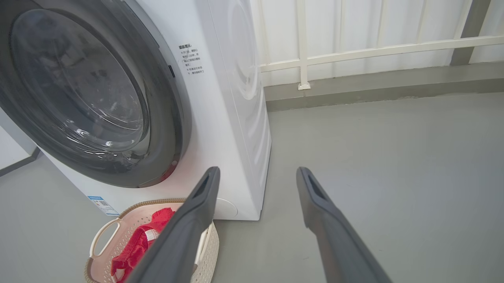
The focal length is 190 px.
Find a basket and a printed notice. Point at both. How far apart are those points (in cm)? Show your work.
Basket: pixel (135, 216), depth ~ 52.7 cm
Printed notice: pixel (191, 59), depth ~ 30.2 cm
Offset in the image plane ~ 41.1 cm
Depth offset = 52.7 - 30.2 = 22.5 cm
Total distance = sqrt(offset in the image plane**2 + depth offset**2) = sqrt(41.1**2 + 22.5**2) = 46.9 cm
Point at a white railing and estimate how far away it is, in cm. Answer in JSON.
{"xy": [459, 42], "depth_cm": 88.6}
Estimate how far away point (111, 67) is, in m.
0.358
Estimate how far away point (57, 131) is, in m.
0.430
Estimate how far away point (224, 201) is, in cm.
49.6
